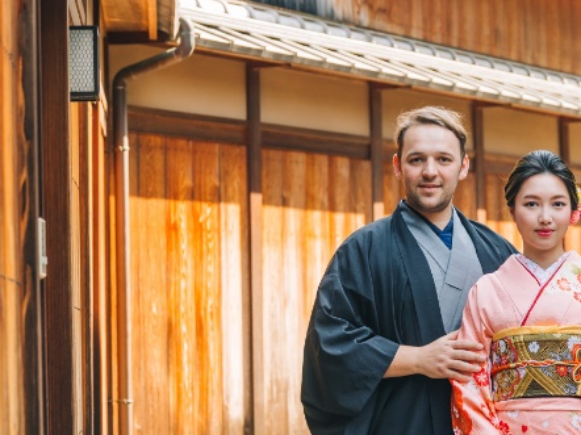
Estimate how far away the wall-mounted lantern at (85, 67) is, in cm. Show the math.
Edge pixels: (83, 25), (84, 101)
Actual span ≈ 32.7 cm
Span in the image = √((84 − 83)² + (101 − 25)²) = 76 px
Focal length ≈ 1240 px
Depth = focal length × actual span / span in the image = 1240 × 32.7 / 76 = 533.5 cm
